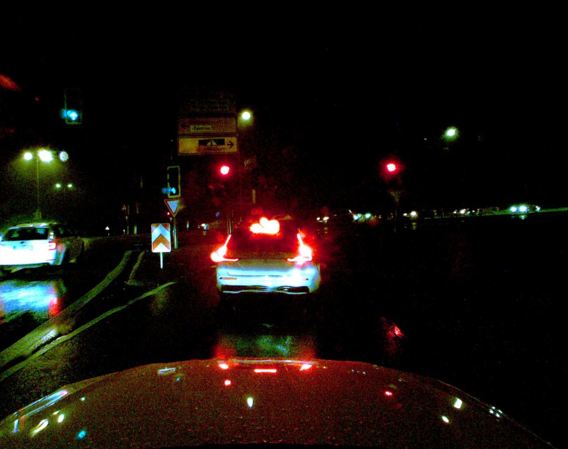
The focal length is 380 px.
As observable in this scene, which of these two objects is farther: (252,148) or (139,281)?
(252,148)

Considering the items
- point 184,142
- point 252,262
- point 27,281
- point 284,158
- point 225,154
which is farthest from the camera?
point 284,158

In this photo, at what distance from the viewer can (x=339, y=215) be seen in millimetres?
39379

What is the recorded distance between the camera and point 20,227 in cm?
978

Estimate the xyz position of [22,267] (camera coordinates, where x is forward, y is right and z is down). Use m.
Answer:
(9.46, -6.93, 1.14)

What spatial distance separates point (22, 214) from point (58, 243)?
1.26m

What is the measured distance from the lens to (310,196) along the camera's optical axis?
66.8 metres

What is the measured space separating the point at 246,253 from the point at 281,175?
149 ft

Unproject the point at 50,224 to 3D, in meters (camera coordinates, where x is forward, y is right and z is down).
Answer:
(10.45, -6.81, 0.01)

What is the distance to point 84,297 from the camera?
22.7ft

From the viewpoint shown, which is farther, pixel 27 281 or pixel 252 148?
pixel 252 148

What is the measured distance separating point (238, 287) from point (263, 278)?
17.2 inches

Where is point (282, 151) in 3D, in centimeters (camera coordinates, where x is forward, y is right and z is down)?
(5246, -28, -1005)

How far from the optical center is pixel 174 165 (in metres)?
15.4

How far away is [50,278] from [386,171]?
46.8 feet

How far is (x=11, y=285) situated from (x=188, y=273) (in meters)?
4.52

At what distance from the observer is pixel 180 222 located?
9.91 metres

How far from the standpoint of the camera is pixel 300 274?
19.9ft

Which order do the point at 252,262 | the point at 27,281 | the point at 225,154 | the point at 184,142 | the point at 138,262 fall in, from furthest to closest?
the point at 225,154, the point at 184,142, the point at 138,262, the point at 27,281, the point at 252,262

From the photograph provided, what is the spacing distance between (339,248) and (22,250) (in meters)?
11.1

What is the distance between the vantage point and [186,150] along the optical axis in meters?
15.0

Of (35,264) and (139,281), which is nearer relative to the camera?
(139,281)

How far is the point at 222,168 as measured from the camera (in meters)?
37.3
